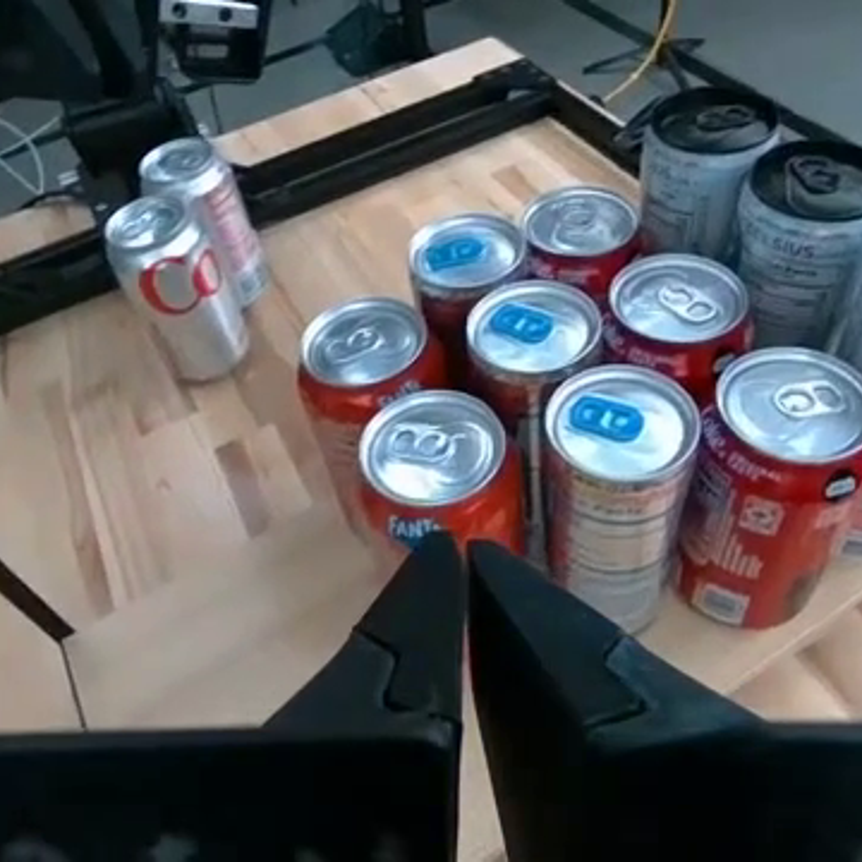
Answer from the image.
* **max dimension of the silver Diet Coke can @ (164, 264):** 13 cm.
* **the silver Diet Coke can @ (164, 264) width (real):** 6 cm.
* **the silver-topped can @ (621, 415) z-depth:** 27 cm.
